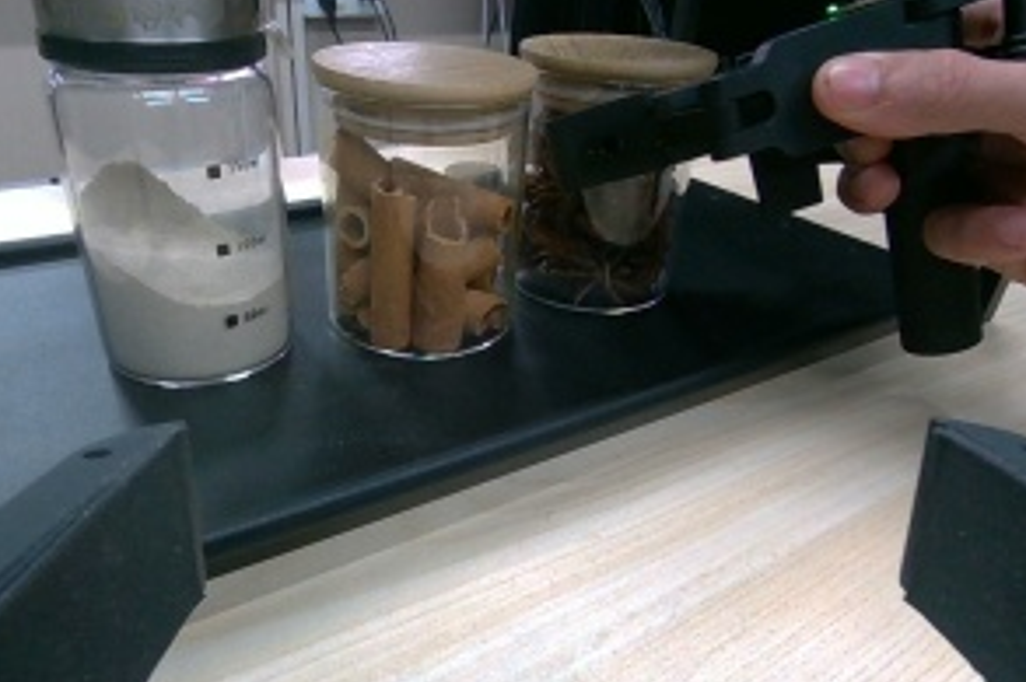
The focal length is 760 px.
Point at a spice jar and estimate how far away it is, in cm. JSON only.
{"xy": [425, 103], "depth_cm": 22.5}
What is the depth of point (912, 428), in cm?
25.6
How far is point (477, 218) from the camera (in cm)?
25.0
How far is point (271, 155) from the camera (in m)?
0.227
